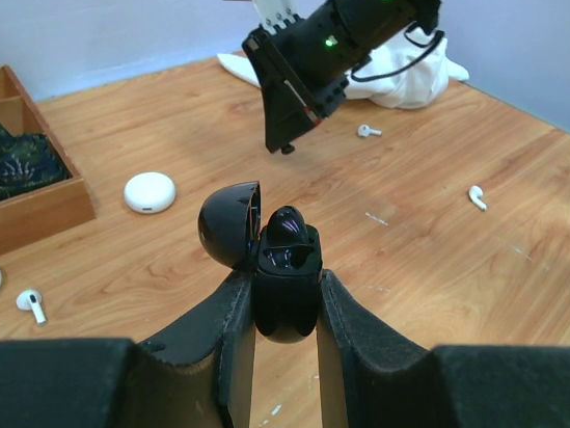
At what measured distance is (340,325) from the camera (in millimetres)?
89

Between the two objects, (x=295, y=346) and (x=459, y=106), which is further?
(x=459, y=106)

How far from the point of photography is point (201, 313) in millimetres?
96

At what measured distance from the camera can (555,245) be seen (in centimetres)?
41.4

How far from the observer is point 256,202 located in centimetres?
13.0

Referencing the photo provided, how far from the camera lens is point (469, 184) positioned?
0.48 meters

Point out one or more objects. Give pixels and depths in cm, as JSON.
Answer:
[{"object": "open black charging case", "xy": [285, 273], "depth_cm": 11.3}]

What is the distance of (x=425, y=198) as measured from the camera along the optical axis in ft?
1.48

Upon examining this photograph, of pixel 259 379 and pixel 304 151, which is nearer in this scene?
pixel 259 379

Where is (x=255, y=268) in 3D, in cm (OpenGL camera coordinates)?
(-0.8, -1.6, -11.7)

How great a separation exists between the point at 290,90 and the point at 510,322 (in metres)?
0.28

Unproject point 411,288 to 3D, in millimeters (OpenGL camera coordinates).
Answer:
(113, -66, -359)

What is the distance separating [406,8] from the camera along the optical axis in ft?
0.98

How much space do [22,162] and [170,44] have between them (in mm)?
375

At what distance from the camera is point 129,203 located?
39.0 cm

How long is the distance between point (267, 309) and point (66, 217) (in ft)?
1.05

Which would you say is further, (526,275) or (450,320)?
(526,275)

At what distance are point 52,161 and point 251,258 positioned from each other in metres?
0.33
